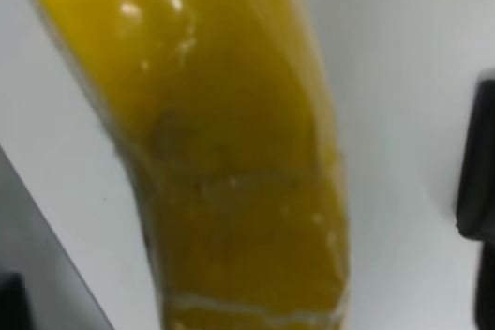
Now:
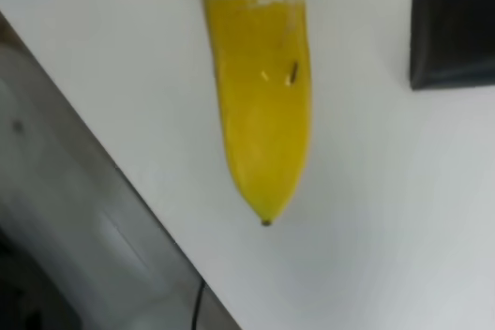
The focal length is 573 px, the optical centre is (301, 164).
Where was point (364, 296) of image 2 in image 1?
out of view
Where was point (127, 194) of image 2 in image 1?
hidden
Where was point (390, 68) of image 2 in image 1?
[431, 199]
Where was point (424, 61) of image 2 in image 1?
[479, 206]
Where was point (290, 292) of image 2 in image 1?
out of view
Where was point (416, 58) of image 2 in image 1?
[468, 197]
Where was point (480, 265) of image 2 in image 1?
out of view
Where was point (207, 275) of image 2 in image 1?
out of view
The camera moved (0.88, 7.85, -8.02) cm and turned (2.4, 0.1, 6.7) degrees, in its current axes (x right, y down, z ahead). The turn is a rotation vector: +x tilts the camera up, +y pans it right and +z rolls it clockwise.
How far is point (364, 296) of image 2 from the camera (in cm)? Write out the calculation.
Match in image 1: out of view, so can't triangulate
Estimated depth ≈ 37.5 cm
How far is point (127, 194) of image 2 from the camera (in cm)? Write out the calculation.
Match in image 1: hidden, so can't triangulate
Estimated depth ≈ 48.8 cm
